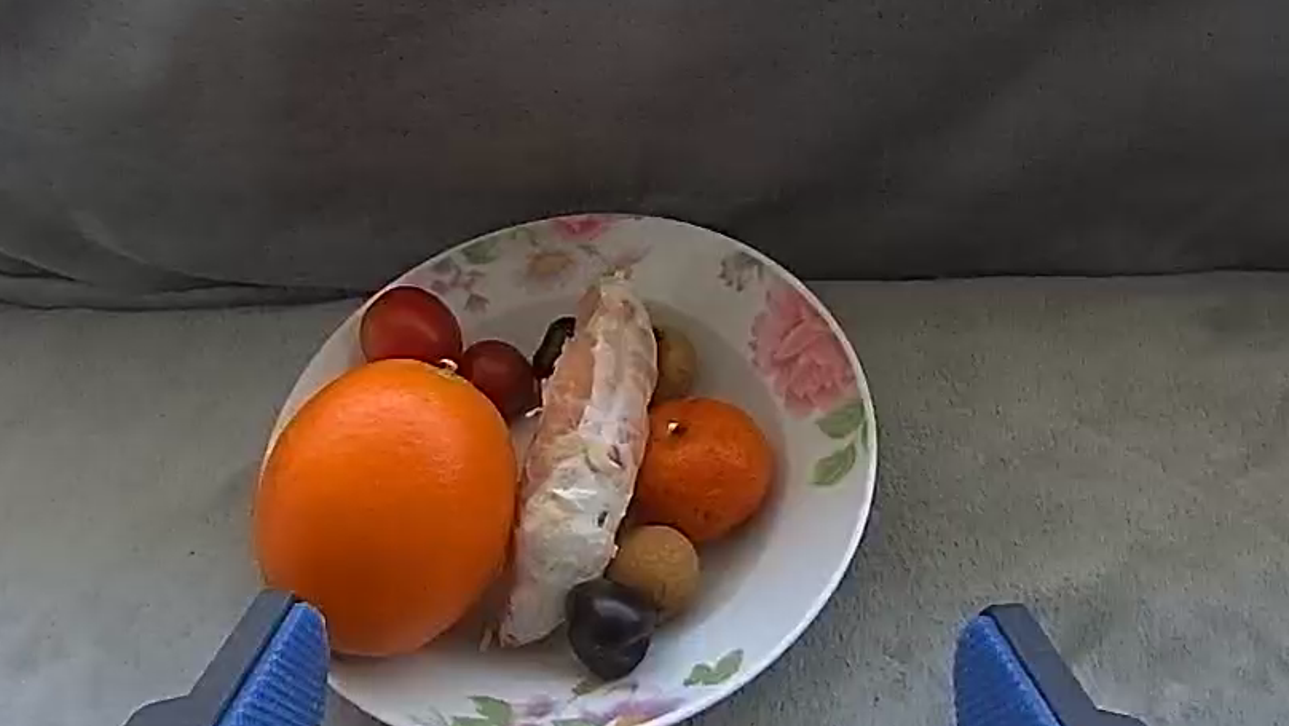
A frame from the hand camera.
### Facing the lens head-on, would the large orange at pixel (390,501) be off to your right or left?
right

### After a horizontal mirror of the image, is the small mandarin at pixel (704,466) found to the right or left of the large orange at pixel (390,501)?
left

### Printing this photo line by line beginning at the top, would the large orange at pixel (390,501) start printing later than the dark plum-like fruit at pixel (610,627)?
no

### If you cropped rows off the top of the photo one at a time, which of the dark plum-like fruit at pixel (610,627) or the peeled citrus segment would disappear first?
the peeled citrus segment

